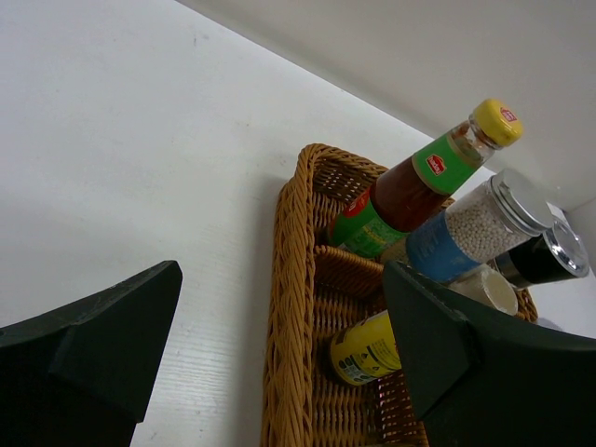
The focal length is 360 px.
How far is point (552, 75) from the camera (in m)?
0.555
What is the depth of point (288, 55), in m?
0.539
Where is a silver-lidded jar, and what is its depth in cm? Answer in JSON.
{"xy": [553, 256], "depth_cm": 31.0}
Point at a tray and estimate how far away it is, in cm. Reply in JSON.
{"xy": [326, 288], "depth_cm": 33.0}
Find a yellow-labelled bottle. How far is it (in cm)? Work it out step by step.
Location: (363, 356)
Opposite edges: (353, 326), (374, 379)
Span in the image = sqrt((374 - 353)^2 + (379 - 326)^2) = 57 px
Real span ≈ 3.9 cm
Depth = focal length * real span / span in the image = 360 * 3.9 / 57 = 24.6 cm
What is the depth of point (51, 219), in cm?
25.4
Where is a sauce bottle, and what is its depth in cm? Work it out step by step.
Location: (413, 190)
Opposite edges: (406, 159), (442, 204)
Span in the image = sqrt((442 - 406)^2 + (204 - 159)^2) = 58 px
Real span ≈ 4.3 cm
Depth = focal length * real span / span in the image = 360 * 4.3 / 58 = 26.7 cm
